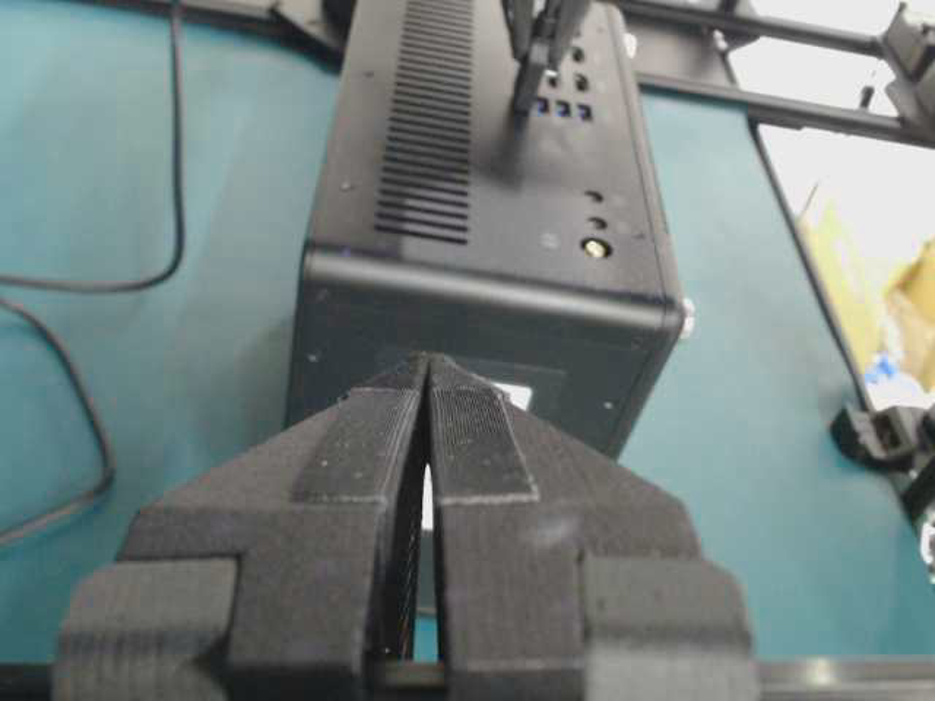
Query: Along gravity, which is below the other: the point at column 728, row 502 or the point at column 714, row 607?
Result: It's the point at column 728, row 502.
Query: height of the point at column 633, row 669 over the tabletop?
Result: It's 31.9 cm up.
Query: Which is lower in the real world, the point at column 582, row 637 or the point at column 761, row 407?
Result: It's the point at column 761, row 407.
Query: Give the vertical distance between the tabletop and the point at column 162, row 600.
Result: It's 31.1 cm up.
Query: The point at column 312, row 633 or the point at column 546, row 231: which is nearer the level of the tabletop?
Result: The point at column 546, row 231 is lower.
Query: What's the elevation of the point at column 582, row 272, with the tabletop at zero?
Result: It's 19.5 cm up.
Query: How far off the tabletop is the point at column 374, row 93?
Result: Its height is 19.5 cm.
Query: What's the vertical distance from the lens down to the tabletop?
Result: It's 37.4 cm up.
